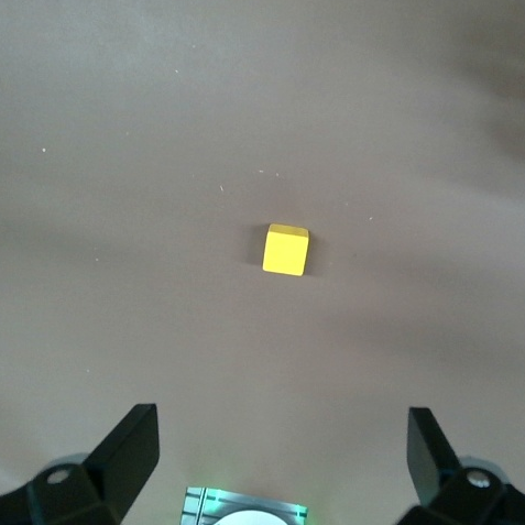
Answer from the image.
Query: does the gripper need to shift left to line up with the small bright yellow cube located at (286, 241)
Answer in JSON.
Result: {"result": true}
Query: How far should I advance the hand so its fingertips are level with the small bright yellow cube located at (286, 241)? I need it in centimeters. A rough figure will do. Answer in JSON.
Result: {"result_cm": 35}
